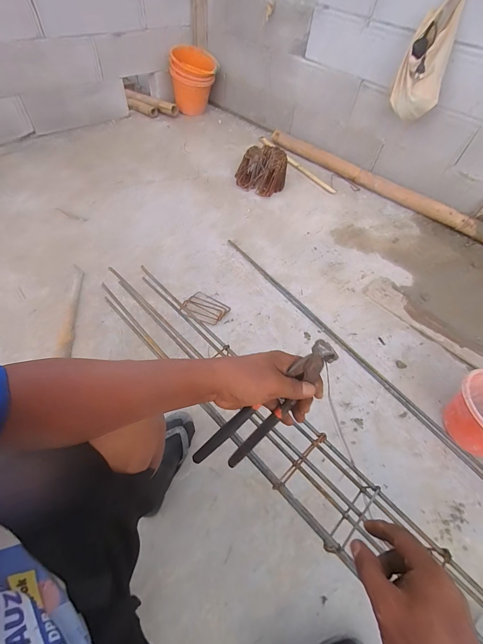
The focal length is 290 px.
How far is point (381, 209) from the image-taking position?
1.650 metres

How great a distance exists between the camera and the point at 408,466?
0.852 meters

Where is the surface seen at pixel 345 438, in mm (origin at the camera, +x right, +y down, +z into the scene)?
(314, 352, 875)

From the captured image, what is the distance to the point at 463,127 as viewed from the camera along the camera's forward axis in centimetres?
139.9

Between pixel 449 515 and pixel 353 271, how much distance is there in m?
0.933

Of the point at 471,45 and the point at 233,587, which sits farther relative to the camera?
the point at 471,45

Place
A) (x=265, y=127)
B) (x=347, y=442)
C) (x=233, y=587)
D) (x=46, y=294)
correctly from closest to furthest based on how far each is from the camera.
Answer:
1. (x=233, y=587)
2. (x=347, y=442)
3. (x=46, y=294)
4. (x=265, y=127)

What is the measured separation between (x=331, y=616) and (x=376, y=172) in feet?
6.680

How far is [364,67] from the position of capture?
5.031ft

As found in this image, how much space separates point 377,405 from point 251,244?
86.2cm

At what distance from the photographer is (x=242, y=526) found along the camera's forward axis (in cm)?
74.3

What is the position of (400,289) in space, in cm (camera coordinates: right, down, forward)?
(70.8, -14.3, 129.0)

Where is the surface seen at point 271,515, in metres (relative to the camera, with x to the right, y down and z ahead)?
(0.077, 0.504, 0.755)

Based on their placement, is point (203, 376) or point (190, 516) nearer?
point (203, 376)

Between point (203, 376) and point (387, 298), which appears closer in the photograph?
point (203, 376)

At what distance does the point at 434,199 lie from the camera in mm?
1619

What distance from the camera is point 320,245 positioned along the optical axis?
1428 mm

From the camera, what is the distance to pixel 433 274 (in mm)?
1375

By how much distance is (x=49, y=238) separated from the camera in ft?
4.527

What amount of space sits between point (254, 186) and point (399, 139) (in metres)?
0.827

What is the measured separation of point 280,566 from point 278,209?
1.485 meters

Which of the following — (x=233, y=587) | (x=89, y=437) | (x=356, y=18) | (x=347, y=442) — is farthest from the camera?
(x=356, y=18)

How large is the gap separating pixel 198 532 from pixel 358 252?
131.5cm
